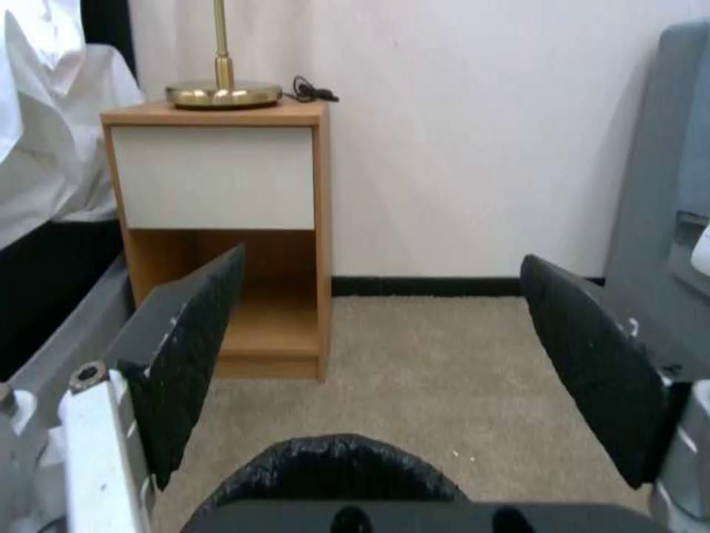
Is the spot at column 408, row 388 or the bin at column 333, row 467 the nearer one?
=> bin at column 333, row 467
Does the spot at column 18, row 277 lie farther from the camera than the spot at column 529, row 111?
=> no
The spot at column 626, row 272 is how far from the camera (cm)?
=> 97.1
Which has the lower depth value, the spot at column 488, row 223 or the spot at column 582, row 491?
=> spot at column 582, row 491
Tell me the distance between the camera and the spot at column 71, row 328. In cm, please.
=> 61.2
